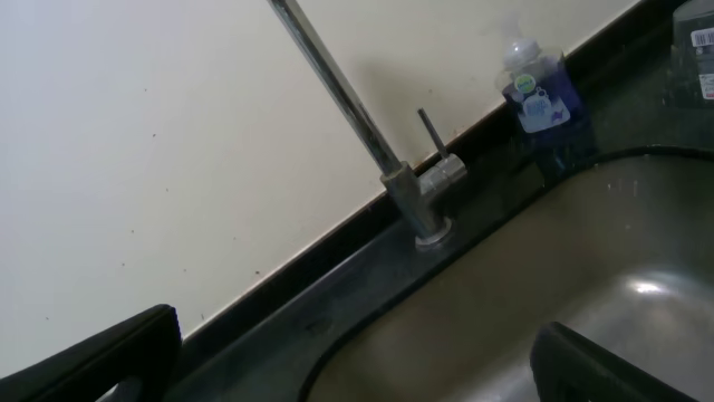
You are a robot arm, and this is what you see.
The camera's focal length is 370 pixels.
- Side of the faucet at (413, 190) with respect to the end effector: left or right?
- Right.
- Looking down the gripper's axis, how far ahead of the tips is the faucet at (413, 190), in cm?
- Around 29.3 centimeters.
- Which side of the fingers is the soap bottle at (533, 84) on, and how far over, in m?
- Right 0.202 meters.
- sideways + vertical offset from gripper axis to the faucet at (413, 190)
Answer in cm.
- Right 5.8 centimeters; down 10.1 centimeters.
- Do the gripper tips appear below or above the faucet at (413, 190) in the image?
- Below.
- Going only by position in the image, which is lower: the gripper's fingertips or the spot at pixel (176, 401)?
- The spot at pixel (176, 401).
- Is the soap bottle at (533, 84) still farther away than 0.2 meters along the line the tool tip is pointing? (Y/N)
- Y.
